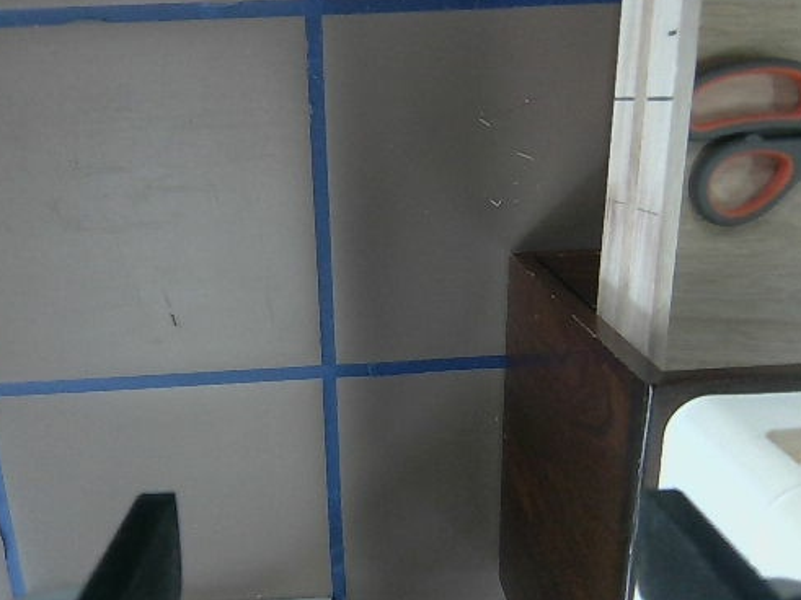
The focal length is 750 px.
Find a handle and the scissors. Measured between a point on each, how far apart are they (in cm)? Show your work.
Handle: at (741, 178), depth ~ 36.7 cm
Scissors: at (774, 124), depth ~ 35.9 cm
Offset across the image ~ 2.7 cm
Depth offset = 36.7 - 35.9 = 0.8 cm
Distance = sqrt(offset across the image**2 + depth offset**2) = sqrt(2.7**2 + 0.8**2) = 2.8 cm
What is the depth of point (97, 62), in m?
0.461
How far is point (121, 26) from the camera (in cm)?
45.6
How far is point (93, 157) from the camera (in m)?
0.476
